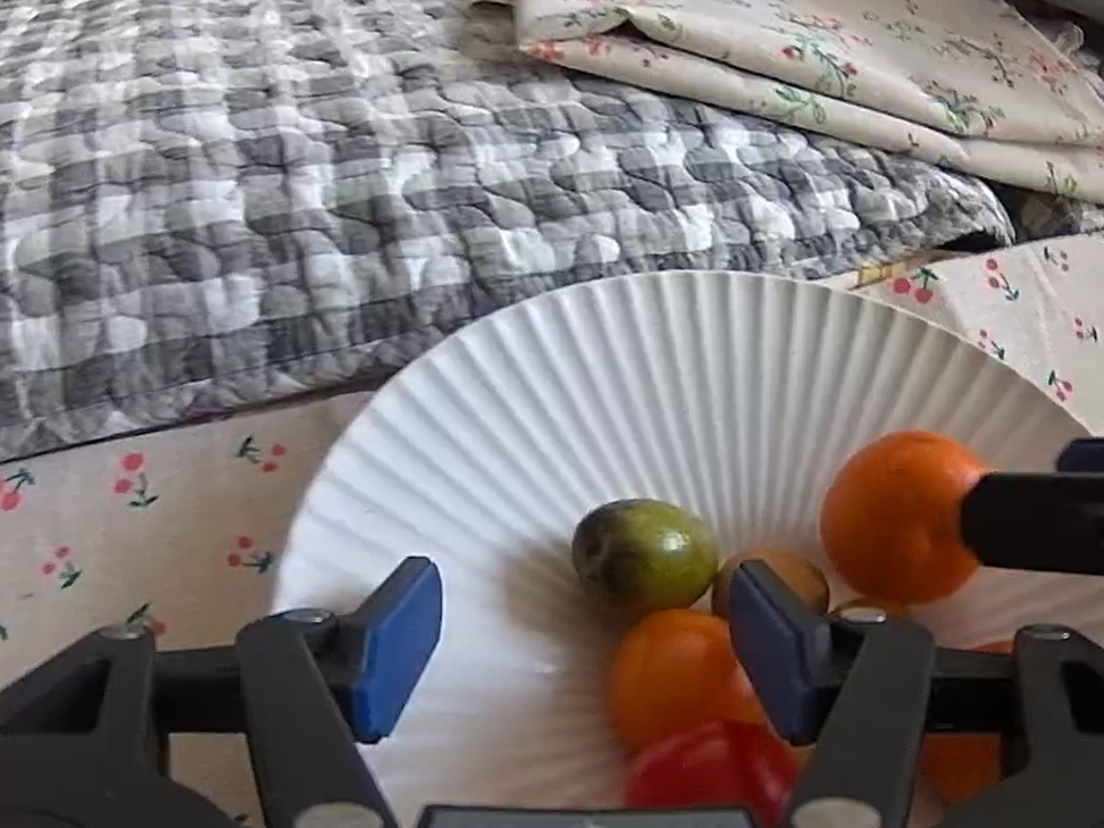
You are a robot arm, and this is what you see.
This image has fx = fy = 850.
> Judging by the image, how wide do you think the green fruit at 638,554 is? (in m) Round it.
0.03
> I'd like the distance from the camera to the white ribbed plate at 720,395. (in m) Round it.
0.23
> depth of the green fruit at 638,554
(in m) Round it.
0.18
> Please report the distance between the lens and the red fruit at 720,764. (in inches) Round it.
5
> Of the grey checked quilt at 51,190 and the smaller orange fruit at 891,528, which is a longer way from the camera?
grey checked quilt
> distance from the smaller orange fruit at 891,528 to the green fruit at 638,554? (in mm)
56
